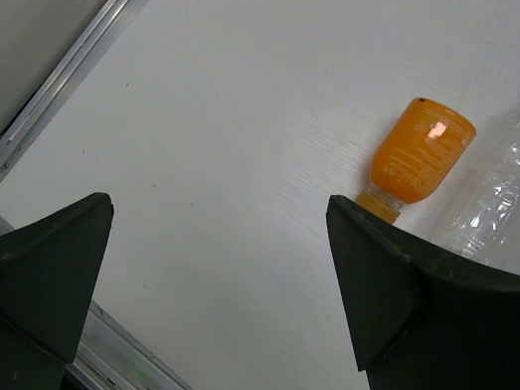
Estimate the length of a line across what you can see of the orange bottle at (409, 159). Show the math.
Actual span: about 6.2 cm
Edges: (383, 140), (441, 183)
Apparent span = sqrt((441 - 383)^2 + (183 - 140)^2) = 72 px
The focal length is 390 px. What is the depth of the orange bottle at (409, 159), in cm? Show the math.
Distance = focal length * actual span / apparent span = 390 * 6.2 / 72 = 33.6 cm
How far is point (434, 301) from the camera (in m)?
0.07
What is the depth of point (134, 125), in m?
0.45
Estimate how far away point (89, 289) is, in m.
0.13
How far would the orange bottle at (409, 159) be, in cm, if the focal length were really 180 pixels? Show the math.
Distance = focal length * actual span / apparent span = 180 * 6.2 / 72 = 15.5 cm
